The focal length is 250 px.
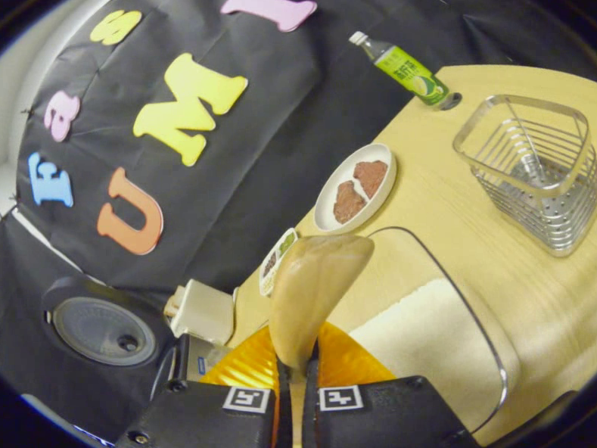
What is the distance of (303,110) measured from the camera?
611mm

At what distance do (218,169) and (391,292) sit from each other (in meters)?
0.62

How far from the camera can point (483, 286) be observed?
0.530 ft

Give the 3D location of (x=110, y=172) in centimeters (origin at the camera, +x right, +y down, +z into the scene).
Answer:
(-66.9, -20.9, 65.0)

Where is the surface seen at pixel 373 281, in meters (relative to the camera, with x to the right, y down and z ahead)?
(0.096, 0.084, 0.291)

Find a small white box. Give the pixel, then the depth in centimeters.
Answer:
[203,312], 55.1 centimeters

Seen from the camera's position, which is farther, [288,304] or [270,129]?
[270,129]

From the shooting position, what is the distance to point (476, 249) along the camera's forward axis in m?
0.19

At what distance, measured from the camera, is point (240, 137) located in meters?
0.65

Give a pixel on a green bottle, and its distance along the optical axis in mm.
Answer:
[407,68], 289 mm

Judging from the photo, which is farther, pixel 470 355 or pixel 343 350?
pixel 470 355

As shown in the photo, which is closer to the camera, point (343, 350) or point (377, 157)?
point (343, 350)

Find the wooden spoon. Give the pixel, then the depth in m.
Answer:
[312, 287], 0.083 m

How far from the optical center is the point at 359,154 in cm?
48.2

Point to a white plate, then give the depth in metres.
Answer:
[356,188], 0.464 metres

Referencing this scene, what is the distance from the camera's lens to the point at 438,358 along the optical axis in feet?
0.49

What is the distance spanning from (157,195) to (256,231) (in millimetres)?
372

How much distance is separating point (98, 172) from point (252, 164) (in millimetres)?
594

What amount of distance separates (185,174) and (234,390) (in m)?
0.75

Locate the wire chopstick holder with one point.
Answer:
(536, 166)

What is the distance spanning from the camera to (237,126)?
2.090ft

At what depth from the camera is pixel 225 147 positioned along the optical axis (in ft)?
2.16
